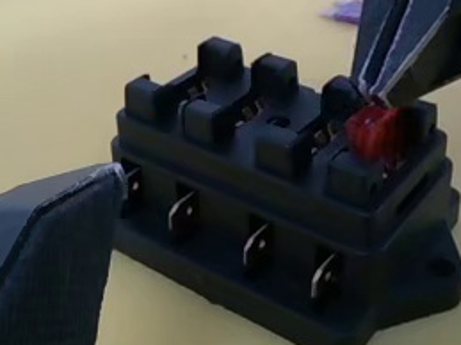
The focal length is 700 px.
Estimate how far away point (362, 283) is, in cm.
12.7
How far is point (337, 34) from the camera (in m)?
0.251
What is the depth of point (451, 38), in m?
0.116
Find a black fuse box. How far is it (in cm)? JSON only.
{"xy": [323, 244], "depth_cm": 12.8}
